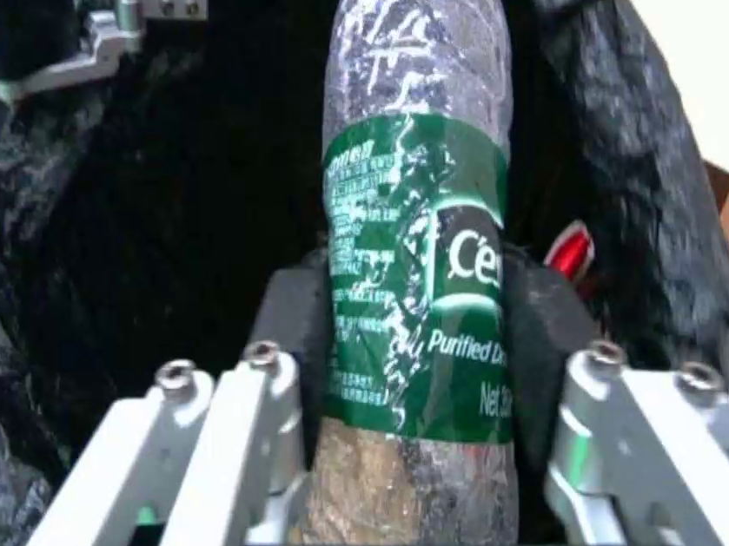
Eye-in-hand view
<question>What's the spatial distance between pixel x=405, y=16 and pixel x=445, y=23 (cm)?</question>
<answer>1.1 cm.</answer>
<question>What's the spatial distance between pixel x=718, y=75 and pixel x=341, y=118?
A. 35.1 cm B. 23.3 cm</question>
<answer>A</answer>
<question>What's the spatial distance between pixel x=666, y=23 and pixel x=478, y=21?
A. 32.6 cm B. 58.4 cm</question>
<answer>A</answer>
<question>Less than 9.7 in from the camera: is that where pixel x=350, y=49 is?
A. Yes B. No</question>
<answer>A</answer>
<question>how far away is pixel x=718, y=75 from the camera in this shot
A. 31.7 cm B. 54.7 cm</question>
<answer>A</answer>
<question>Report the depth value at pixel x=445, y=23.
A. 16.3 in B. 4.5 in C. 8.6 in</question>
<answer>B</answer>
